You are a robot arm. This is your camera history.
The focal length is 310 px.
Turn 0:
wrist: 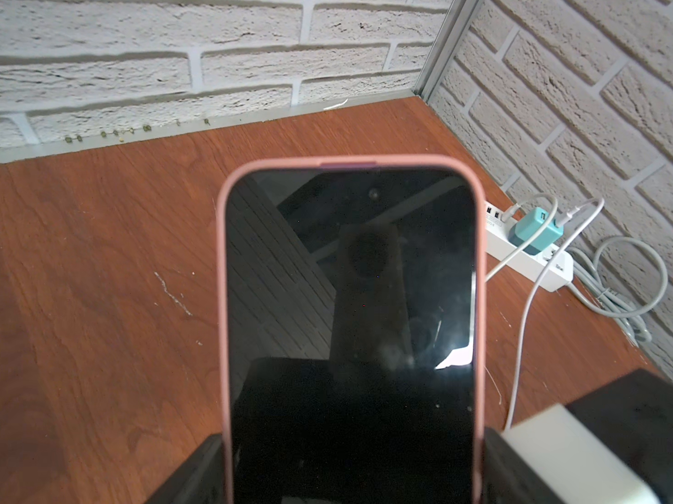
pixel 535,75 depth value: 18in.
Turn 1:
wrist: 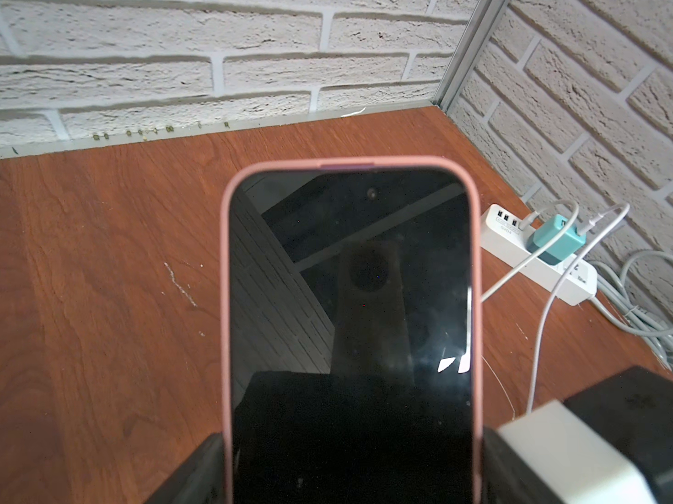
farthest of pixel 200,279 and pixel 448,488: Pixel 200,279.
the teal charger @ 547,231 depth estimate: 13in.
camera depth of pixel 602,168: 16in.
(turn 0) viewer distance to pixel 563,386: 13in.
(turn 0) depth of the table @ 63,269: 11in.
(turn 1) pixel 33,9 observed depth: 11in.
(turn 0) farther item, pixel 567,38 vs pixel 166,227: Pixel 567,38.
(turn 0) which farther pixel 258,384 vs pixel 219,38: Pixel 219,38.
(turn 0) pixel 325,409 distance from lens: 3in.
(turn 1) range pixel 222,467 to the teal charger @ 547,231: 15in.
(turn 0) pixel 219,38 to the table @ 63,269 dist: 10in.
